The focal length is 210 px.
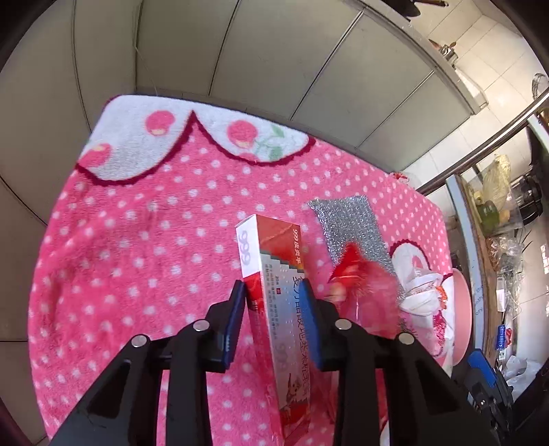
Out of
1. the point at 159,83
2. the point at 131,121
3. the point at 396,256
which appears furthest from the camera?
the point at 159,83

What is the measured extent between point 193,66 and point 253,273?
90.9 centimetres

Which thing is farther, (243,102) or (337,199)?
(243,102)

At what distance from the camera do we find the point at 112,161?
13.0 centimetres

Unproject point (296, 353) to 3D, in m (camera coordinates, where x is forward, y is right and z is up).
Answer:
(0.106, 0.013, -0.068)

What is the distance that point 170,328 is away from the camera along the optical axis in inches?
4.59

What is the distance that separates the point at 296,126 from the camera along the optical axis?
3.051ft

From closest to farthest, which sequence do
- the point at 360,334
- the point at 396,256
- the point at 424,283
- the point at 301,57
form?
the point at 360,334, the point at 424,283, the point at 396,256, the point at 301,57

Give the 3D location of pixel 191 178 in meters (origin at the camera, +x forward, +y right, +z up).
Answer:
(0.157, -0.065, 0.044)

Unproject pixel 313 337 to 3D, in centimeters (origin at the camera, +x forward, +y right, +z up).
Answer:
(7.9, 1.7, -4.3)

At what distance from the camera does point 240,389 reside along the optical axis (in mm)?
117

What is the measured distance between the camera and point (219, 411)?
0.105 meters

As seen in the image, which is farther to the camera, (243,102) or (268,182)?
(243,102)

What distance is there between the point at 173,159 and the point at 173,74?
844mm

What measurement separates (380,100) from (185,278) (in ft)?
3.288

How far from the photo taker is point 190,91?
0.729 m

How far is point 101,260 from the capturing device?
109 millimetres

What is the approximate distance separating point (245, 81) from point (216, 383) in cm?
94.1

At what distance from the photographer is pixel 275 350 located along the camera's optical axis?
0.329 feet

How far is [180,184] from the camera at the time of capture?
152mm

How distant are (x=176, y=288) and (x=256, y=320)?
5.8 centimetres

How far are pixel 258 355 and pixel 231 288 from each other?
0.051m

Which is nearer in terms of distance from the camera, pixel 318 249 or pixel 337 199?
pixel 318 249
